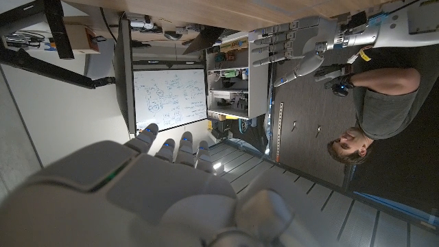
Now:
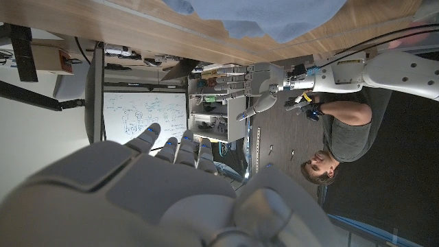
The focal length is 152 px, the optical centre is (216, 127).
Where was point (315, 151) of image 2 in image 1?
[345, 127]
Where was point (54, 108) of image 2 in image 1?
[88, 86]
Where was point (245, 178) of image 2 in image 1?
[265, 154]
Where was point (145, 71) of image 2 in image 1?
[163, 48]
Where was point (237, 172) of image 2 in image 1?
[257, 149]
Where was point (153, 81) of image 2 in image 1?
[172, 57]
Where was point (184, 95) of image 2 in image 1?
[202, 71]
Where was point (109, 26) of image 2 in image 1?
out of view
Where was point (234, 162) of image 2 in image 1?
[254, 139]
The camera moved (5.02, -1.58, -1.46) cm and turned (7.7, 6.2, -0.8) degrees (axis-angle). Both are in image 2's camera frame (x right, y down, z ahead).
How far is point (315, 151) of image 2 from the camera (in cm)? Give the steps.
Match in image 1: (345, 127)
Lens distortion: small
With the camera's turn undone = (345, 127) rotated by (-7.7, -6.2, 0.8) degrees = (320, 148)
Parallax in x = 320 - 315 = 5 px, too small to triangulate
Estimated depth: about 178.3 cm
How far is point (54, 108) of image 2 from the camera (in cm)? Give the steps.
Match in image 1: (88, 86)
Lens distortion: small
With the camera's turn undone = (88, 86) rotated by (-7.7, -6.2, 0.8) degrees = (62, 102)
Parallax in x = 62 - 54 = 8 px, too small to triangulate
Estimated depth: about 64.7 cm
